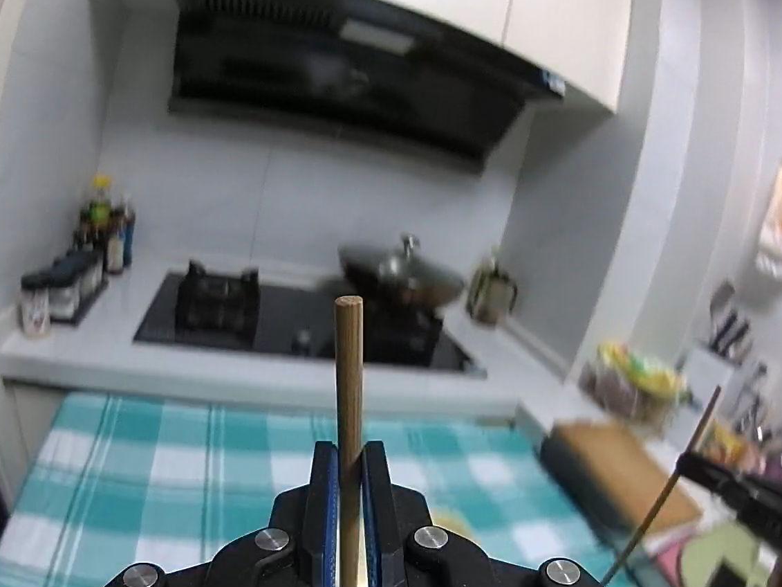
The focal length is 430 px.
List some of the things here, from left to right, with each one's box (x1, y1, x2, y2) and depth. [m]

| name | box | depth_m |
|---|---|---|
| seasoning jar | [19, 272, 50, 338] | 0.606 |
| seasoning jar | [48, 260, 80, 322] | 0.682 |
| seasoning jar | [79, 250, 102, 301] | 0.824 |
| sauce bottle | [89, 174, 112, 233] | 0.888 |
| black gas stove | [134, 261, 483, 377] | 0.857 |
| glass kettle | [466, 248, 518, 327] | 1.267 |
| wooden cutting board | [552, 422, 701, 534] | 0.676 |

